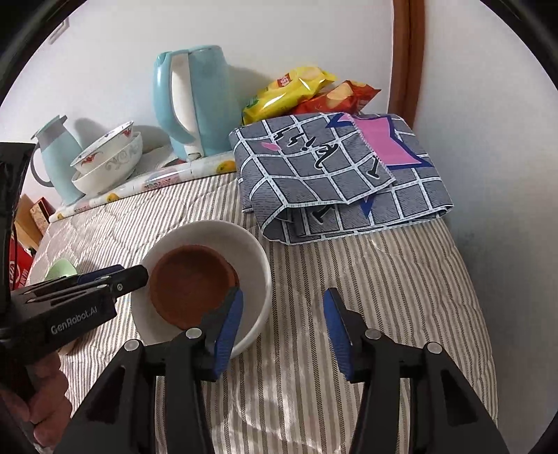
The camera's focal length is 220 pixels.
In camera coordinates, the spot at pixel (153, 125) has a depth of 40.0 cm.
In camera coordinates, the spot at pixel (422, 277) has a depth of 19.3 cm.
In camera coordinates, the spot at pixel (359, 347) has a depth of 7.2 cm.
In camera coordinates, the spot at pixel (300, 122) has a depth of 25.6 cm.
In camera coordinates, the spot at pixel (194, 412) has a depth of 4.0 cm.
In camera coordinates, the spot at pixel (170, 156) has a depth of 39.2 cm.
